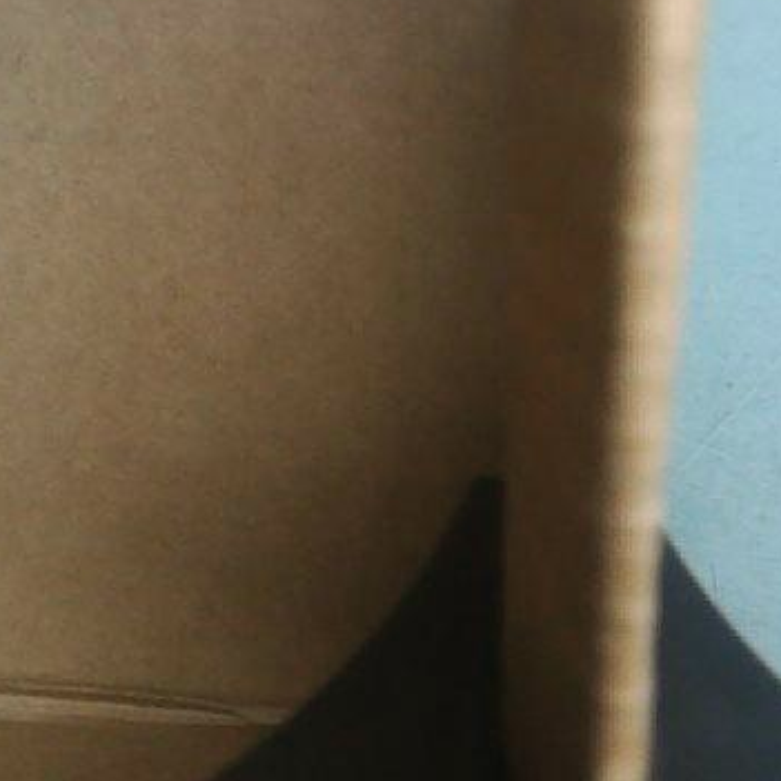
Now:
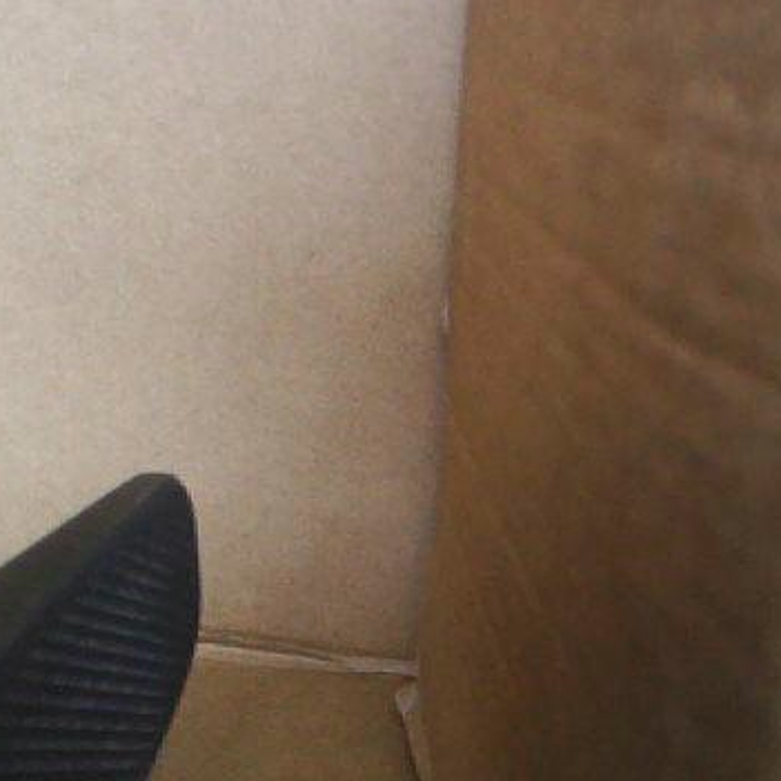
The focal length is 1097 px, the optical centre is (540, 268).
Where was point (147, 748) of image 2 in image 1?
on the gripper
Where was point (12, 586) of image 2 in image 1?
on the gripper
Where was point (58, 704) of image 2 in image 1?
on the gripper
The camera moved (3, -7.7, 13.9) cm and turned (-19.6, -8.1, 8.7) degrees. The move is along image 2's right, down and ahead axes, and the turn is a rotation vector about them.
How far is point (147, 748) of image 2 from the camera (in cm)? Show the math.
Same point in image 1: it moves with the camera, so can't triangulate
Depth ~ 10.9 cm
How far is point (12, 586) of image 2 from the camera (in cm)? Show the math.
Same point in image 1: it moves with the camera, so can't triangulate
Depth ~ 9.2 cm
